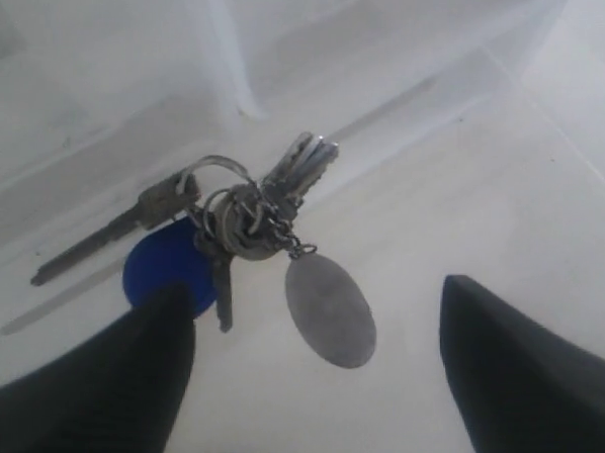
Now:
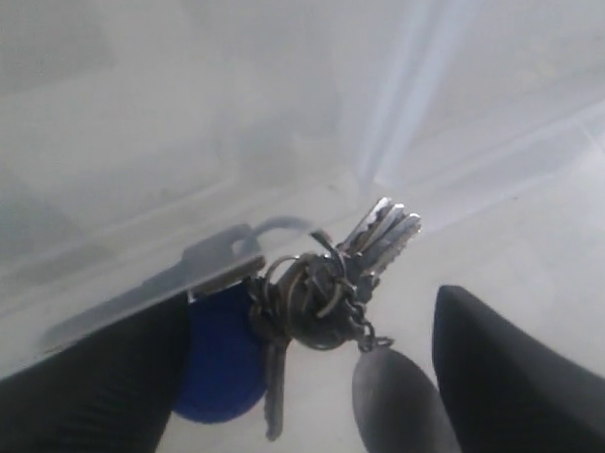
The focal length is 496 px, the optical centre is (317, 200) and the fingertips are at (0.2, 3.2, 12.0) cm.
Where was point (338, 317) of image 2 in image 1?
[266, 232]
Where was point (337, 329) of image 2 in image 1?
[267, 242]
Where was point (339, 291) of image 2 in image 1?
[260, 210]
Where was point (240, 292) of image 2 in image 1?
[186, 222]
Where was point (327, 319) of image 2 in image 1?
[257, 234]
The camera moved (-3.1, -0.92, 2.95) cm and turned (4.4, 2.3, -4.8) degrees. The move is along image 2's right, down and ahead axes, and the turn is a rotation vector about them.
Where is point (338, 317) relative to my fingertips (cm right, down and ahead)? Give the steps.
In image 1: (266, 232)
Lens distortion: small
Without the rotation = (266, 232) rotated by (-4.4, -2.3, 4.8) degrees = (241, 265)
Disparity in x = 241 - 338 = -97 px
Pixels from centre = 241 - 317 = -76 px
Depth = (focal length * move right - pixels from centre * move ahead) / disparity = (496 * (-3.1) - (-76) * 2.95) / (-97) = (-1537.6 - (-224.2)) / (-97) = -1313.4 / (-97) = 13.5 cm
Right of the camera = (x - centre x) * depth / focal length = (338 - 317) * 13.5 / 496 = 0.6 cm
Down from the camera = (y - centre y) * depth / focal length = (317 - 200) * 13.5 / 496 = 3.2 cm
Offset = (right, down, depth) - fingertips = (0.6, 3.2, 13.5) - (0.2, 3.2, 12.0) = (0.4, 0.0, 1.5) cm
If I closed now, would that point be between the fingertips? no
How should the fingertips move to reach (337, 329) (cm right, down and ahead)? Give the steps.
In image 1: (267, 242)
Lens distortion: small
Without the rotation = (267, 242) rotated by (-4.4, -2.3, 4.8) degrees = (241, 276)
Disparity in x = 241 - 337 = -96 px
Pixels from centre = 241 - 317 = -76 px
Depth = (focal length * move right - pixels from centre * move ahead) / disparity = (496 * (-3.1) - (-76) * 2.95) / (-96) = (-1537.6 - (-224.2)) / (-96) = -1313.4 / (-96) = 13.7 cm
Right of the camera = (x - centre x) * depth / focal length = (337 - 317) * 13.7 / 496 = 0.6 cm
Down from the camera = (y - centre y) * depth / focal length = (329 - 200) * 13.7 / 496 = 3.6 cm
Offset = (right, down, depth) - fingertips = (0.6, 3.6, 13.7) - (0.2, 3.2, 12.0) = (0.4, 0.4, 1.7) cm
If I closed now, would that point be between the fingertips? no
